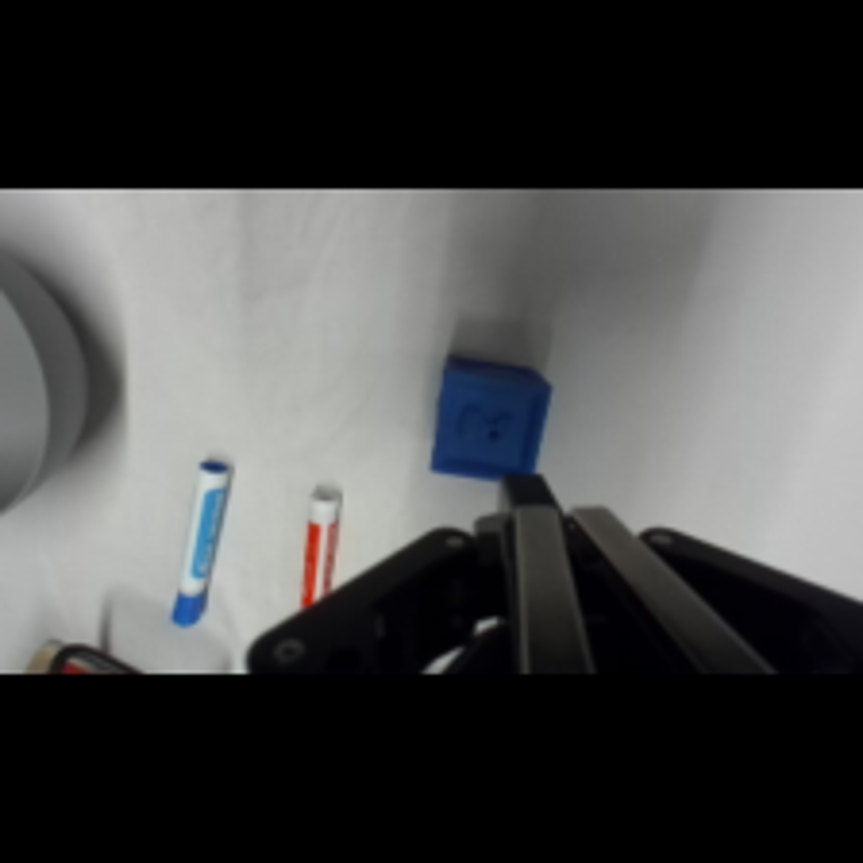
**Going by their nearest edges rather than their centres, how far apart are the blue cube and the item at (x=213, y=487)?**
13.4 centimeters

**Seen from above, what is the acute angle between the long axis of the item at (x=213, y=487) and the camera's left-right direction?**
73 degrees

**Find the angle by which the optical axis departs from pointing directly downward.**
15 degrees

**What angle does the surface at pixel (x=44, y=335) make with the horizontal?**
73 degrees

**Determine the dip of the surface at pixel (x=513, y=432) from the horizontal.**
1 degree

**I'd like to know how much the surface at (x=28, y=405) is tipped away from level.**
1 degree

